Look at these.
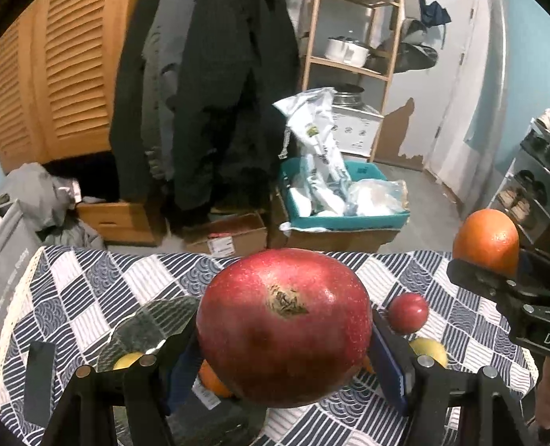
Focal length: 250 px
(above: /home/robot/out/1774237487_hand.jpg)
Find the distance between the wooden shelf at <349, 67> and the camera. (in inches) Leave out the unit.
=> 25.6
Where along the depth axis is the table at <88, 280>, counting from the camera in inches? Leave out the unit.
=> 13.7
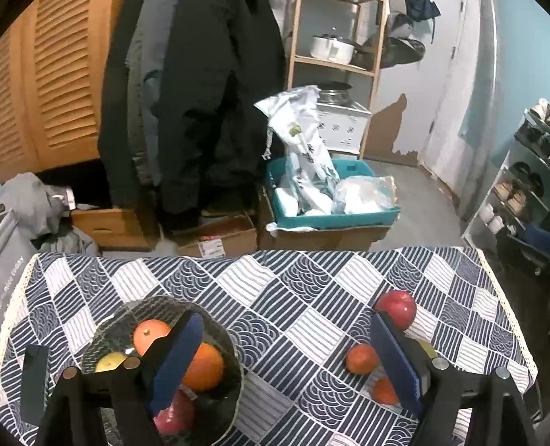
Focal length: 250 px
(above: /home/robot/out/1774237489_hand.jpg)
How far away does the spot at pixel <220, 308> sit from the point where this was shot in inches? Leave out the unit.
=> 14.2
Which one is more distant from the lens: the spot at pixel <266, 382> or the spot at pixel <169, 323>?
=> spot at pixel <169, 323>
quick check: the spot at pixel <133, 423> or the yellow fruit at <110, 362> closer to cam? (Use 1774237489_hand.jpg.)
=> spot at pixel <133, 423>
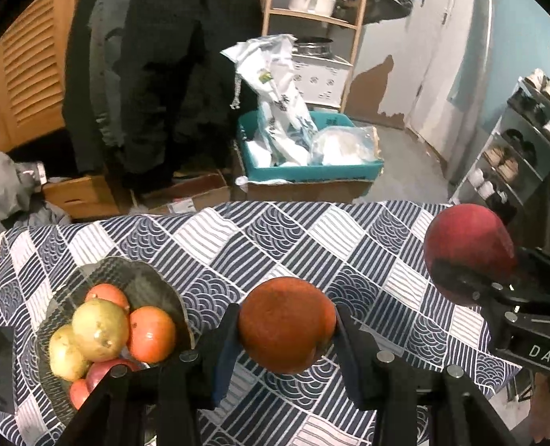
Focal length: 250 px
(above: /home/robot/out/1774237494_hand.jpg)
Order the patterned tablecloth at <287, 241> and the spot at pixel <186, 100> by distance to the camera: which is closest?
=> patterned tablecloth at <287, 241>
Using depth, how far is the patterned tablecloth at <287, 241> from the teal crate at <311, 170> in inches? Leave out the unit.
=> 9.3
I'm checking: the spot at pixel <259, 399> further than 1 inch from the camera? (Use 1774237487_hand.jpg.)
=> Yes.
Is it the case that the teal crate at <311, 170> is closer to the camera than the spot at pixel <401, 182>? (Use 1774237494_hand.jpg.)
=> Yes.
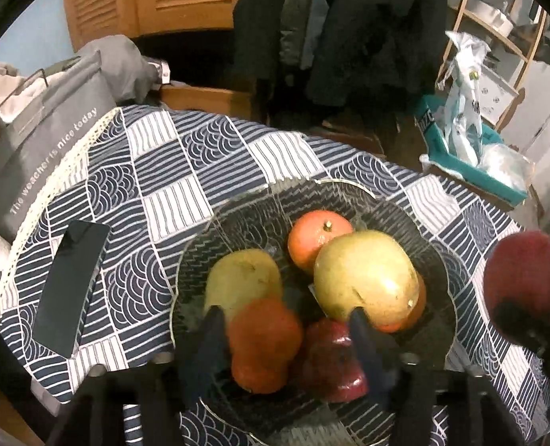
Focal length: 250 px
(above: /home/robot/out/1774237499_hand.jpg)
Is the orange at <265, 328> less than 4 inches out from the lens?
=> No.
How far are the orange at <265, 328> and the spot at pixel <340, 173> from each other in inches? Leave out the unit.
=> 8.5
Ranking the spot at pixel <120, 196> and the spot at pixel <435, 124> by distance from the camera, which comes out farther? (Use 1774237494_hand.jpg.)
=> spot at pixel <435, 124>
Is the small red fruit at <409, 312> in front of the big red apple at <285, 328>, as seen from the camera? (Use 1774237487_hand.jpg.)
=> No.
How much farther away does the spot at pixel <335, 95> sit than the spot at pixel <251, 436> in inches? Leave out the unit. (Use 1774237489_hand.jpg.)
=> 22.9
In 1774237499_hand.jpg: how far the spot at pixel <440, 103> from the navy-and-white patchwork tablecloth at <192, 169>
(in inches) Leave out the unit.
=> 24.3
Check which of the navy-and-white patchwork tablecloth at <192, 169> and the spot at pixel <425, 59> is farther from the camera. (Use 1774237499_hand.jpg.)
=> spot at pixel <425, 59>
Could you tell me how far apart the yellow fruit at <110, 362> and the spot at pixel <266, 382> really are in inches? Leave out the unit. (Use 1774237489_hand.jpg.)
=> 8.3
